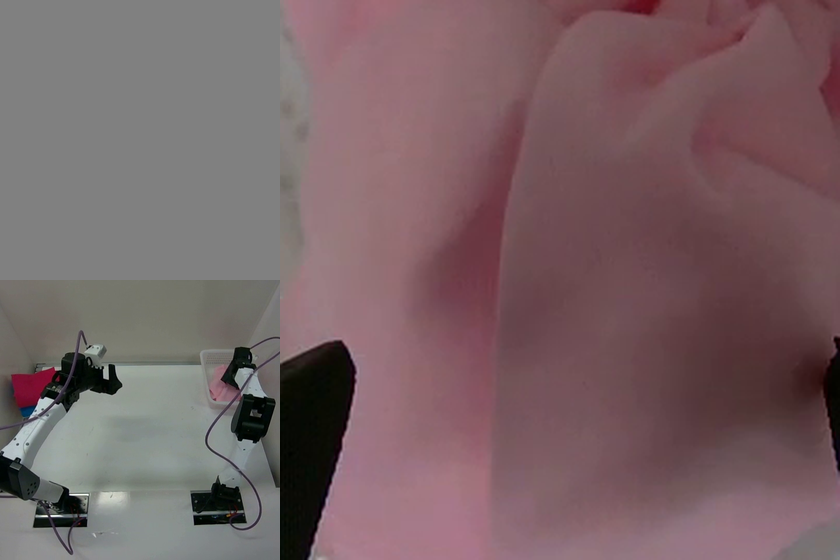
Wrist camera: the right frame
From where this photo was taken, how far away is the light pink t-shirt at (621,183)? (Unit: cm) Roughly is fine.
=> I'd estimate 15 centimeters.
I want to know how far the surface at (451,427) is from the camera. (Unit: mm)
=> 181 millimeters, roughly.
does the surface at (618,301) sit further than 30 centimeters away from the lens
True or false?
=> False
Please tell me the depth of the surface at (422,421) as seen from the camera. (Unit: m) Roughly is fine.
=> Roughly 0.18 meters.
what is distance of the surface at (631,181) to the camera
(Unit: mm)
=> Its depth is about 147 millimeters.
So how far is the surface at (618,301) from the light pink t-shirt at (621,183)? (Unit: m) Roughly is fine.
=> Roughly 0.02 meters in a straight line.
